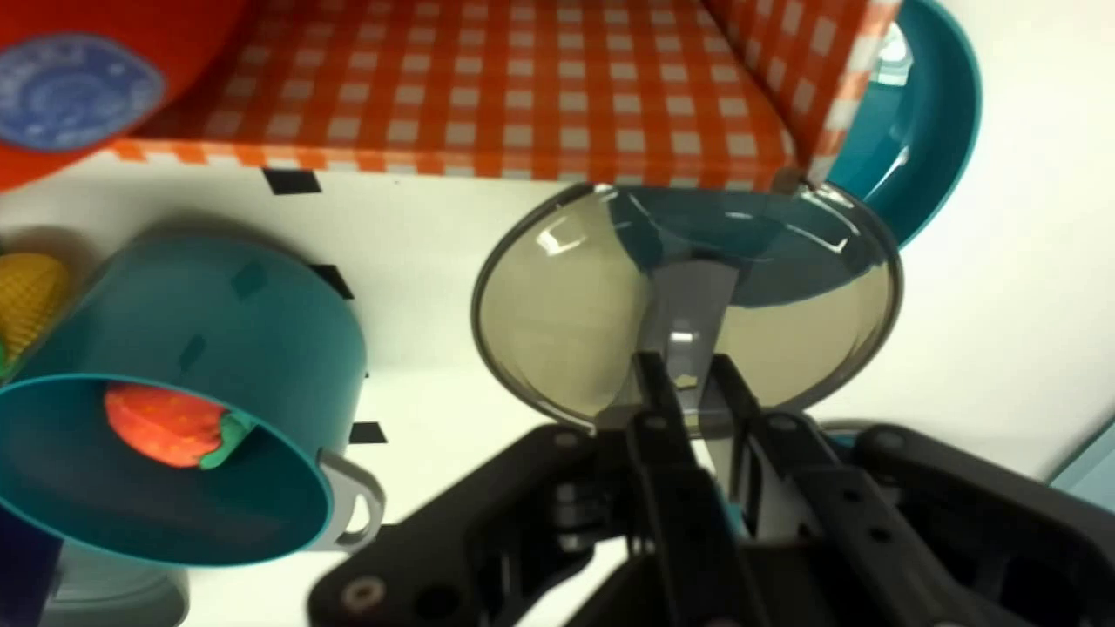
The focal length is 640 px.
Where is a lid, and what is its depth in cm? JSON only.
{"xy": [768, 271], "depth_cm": 15.5}
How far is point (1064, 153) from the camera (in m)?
0.235
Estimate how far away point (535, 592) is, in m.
0.113
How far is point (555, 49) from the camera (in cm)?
14.6
